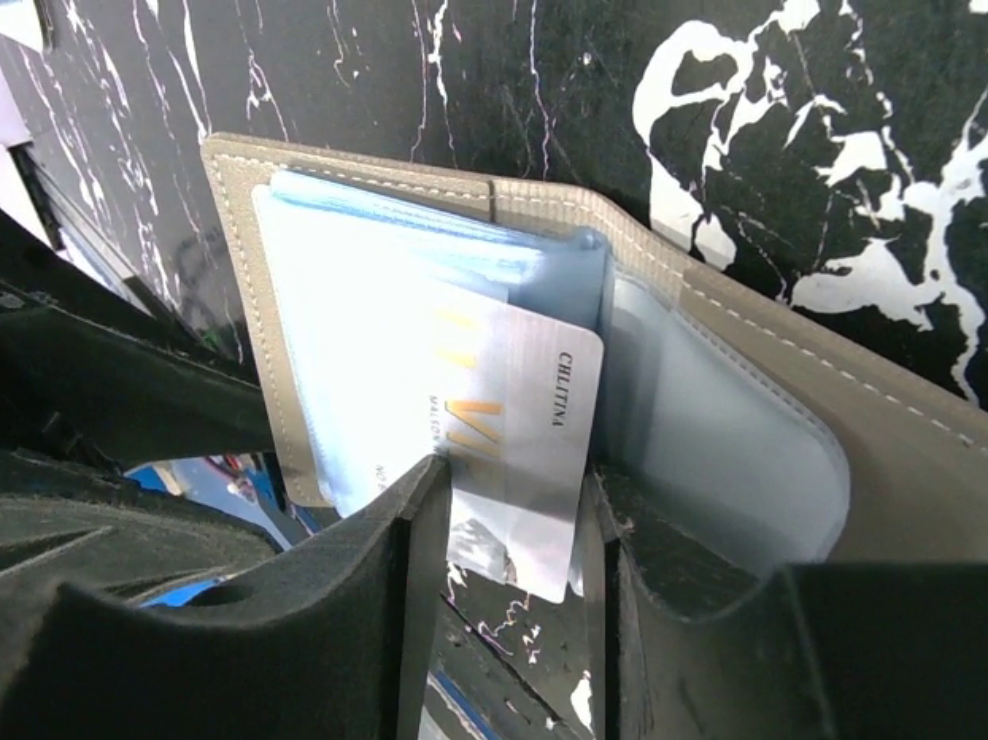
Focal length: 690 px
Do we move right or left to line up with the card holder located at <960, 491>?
right

